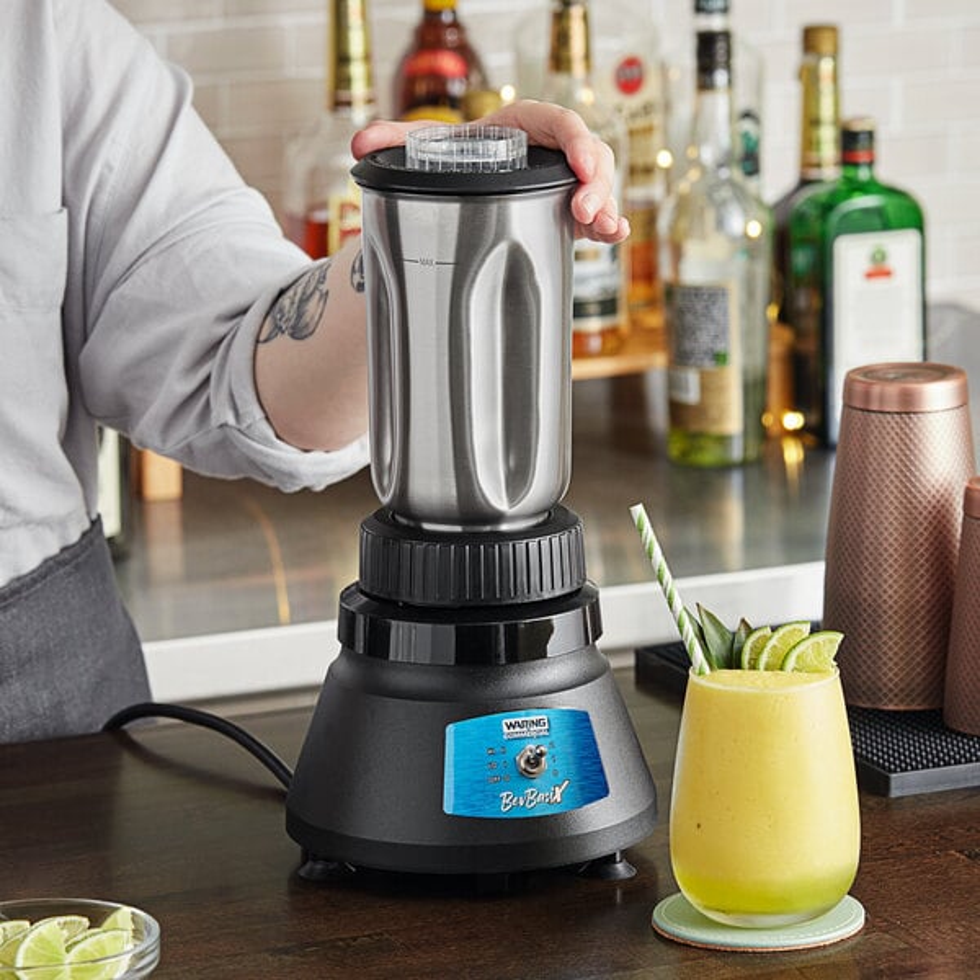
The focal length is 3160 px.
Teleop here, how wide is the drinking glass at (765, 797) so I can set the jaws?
My estimate is 8 centimeters.
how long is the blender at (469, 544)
It comes to about 35 centimeters.
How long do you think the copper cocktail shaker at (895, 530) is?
around 19 centimeters
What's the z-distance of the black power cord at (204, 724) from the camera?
Somewhere near 173 centimeters.
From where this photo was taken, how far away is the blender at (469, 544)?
150 centimeters from the camera.
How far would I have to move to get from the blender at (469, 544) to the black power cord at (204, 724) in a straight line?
It's about 30 centimeters.
